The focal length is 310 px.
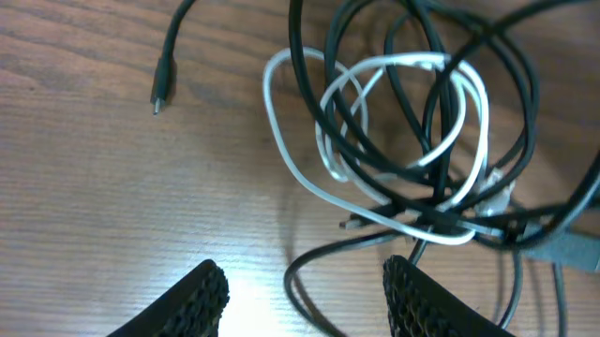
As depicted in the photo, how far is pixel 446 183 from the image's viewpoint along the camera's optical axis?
179mm

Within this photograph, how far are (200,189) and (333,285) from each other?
0.338 feet

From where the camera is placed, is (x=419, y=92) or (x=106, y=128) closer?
(x=106, y=128)

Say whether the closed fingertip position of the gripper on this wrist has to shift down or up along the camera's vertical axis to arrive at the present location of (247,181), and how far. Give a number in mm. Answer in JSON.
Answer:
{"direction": "up", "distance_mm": 26}

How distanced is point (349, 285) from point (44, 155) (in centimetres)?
19.4

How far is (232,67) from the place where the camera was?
0.600 feet

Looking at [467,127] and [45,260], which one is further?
[467,127]

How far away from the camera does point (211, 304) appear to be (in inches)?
3.46

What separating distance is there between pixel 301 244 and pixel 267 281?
0.03 meters

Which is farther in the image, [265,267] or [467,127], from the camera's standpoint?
[467,127]

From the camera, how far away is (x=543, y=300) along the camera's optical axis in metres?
0.22

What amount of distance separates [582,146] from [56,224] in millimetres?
356

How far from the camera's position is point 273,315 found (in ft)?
0.62

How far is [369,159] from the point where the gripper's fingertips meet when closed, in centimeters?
9.4

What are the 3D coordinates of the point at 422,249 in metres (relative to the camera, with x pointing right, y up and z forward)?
(0.080, -0.053, 0.201)

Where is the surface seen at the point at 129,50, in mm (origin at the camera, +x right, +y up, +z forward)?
(-99, 68, 173)

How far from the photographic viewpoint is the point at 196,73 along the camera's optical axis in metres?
0.18

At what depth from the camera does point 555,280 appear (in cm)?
22.3

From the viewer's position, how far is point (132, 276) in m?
0.18

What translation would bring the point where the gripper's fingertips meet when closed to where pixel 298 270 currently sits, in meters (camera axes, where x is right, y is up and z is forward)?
(-0.001, -0.030, 0.096)

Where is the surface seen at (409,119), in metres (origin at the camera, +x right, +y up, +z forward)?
(0.069, 0.032, 0.196)

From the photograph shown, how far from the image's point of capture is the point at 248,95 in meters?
0.18

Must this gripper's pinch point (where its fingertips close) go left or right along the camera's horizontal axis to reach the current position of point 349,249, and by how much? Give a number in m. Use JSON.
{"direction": "right", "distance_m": 0.031}

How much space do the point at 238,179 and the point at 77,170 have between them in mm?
89

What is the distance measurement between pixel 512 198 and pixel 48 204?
0.30m
